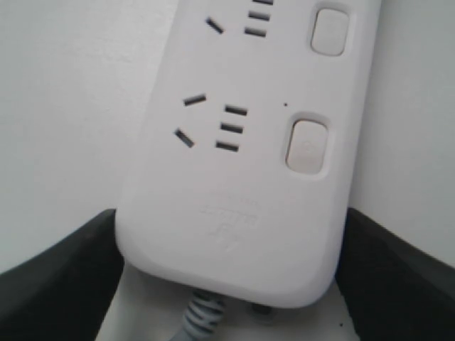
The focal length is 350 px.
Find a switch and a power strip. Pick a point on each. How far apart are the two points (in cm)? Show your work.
Switch: pixel (308, 136), depth ≈ 11.4 cm
Power strip: pixel (232, 206), depth ≈ 10.7 cm
Gap in the image plane ≈ 3.3 cm
Depth gap = 11.4 - 10.7 = 0.7 cm
Total distance = √(gap in the image plane² + depth gap²) = √(3.3² + 0.7²) = 3.4 cm
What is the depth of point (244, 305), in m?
0.129
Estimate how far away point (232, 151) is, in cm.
11.1
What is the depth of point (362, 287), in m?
0.101
